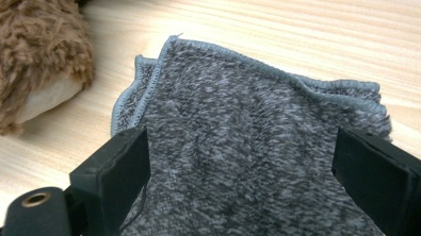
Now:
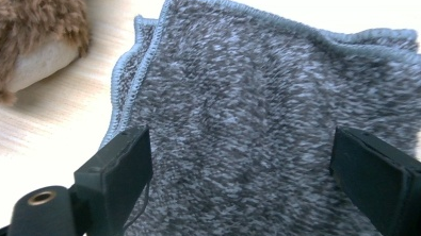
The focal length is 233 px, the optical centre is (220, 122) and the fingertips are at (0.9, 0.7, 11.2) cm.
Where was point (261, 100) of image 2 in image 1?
[247, 138]
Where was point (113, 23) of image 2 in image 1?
[116, 60]
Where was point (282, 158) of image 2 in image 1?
[264, 193]
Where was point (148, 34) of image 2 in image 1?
[147, 72]
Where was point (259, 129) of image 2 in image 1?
[244, 165]
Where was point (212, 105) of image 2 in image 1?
[203, 142]
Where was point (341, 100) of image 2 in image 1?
[317, 140]
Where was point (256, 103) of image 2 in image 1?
[242, 141]
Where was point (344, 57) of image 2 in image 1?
[320, 103]
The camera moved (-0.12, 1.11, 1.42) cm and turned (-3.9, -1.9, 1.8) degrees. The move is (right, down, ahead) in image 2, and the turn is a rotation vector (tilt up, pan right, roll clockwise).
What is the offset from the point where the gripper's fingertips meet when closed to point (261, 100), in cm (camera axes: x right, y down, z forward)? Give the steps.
Match in image 1: (247, 138)
Lens distortion: small
Without the rotation = (247, 138) rotated by (3.9, 1.9, -1.8) degrees = (255, 121)
Shift in y = 121 - 100 = 21 px
Pixels from centre = 121 - 122 = -1 px
Depth = (focal length * move down - pixels from centre * move ahead) / shift = (233 * 1.11 - (-1) * 1.42) / 21 = (258.63 - (-1.42)) / 21 = 260.05 / 21 = 12.4 cm
Right of the camera = (x - centre x) * depth / focal length = (261 - 220) * 12.4 / 233 = 2.2 cm
Down from the camera = (y - centre y) * depth / focal length = (100 - 122) * 12.4 / 233 = -1.2 cm
Offset = (right, down, depth) - fingertips = (2.2, -1.2, 12.4) - (0.9, 0.7, 11.2) = (1.3, -1.9, 1.2) cm
Between the fingers? no
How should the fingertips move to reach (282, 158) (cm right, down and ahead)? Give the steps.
Match in image 1: (264, 193)
Lens distortion: small
Without the rotation = (264, 193) rotated by (3.9, 1.9, -1.8) degrees = (273, 175)
Shift in y = 175 - 158 = 17 px
Pixels from centre = 175 - 122 = 53 px
Depth = (focal length * move down - pixels from centre * move ahead) / shift = (233 * 1.11 - 53 * 1.42) / 17 = (258.63 - 75.26) / 17 = 183.37 / 17 = 10.8 cm
Right of the camera = (x - centre x) * depth / focal length = (282 - 220) * 10.8 / 233 = 2.9 cm
Down from the camera = (y - centre y) * depth / focal length = (158 - 122) * 10.8 / 233 = 1.7 cm
Offset = (right, down, depth) - fingertips = (2.9, 1.7, 10.8) - (0.9, 0.7, 11.2) = (2.0, 1.0, -0.4) cm
Between the fingers? maybe
